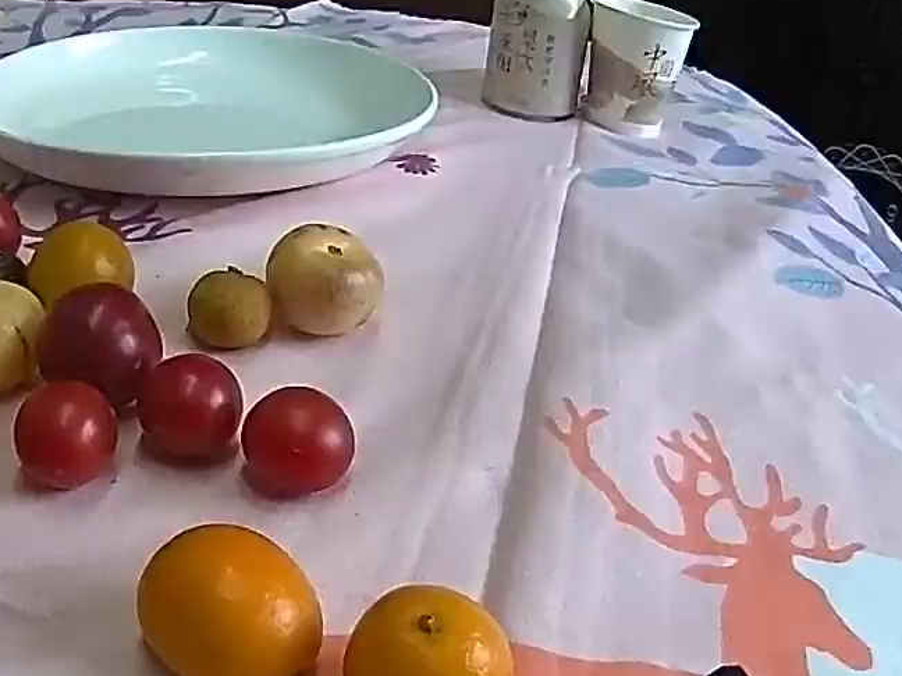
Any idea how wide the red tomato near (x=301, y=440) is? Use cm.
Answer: Approx. 3.0 cm.
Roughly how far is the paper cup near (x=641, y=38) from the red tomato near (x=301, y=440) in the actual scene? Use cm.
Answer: Approx. 39.5 cm.
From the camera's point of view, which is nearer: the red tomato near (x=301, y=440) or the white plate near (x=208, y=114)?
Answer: The red tomato.
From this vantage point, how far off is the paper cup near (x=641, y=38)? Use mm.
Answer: Approx. 466 mm.
